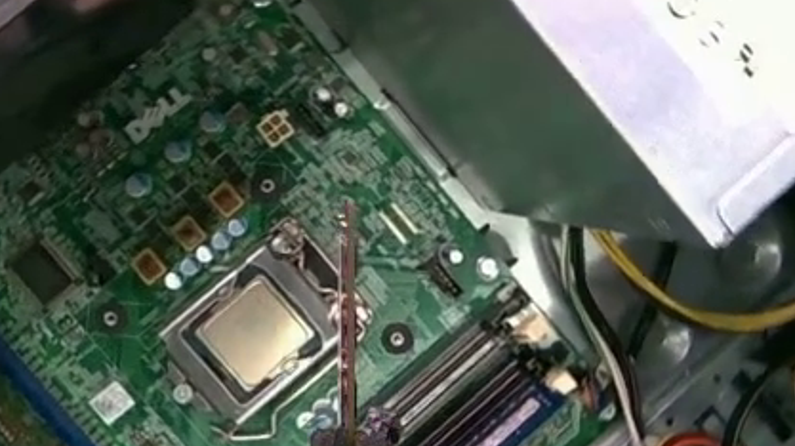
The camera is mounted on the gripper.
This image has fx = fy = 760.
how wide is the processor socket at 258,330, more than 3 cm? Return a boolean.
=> true
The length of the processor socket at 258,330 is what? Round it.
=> 7 cm
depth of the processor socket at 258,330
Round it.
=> 27 cm
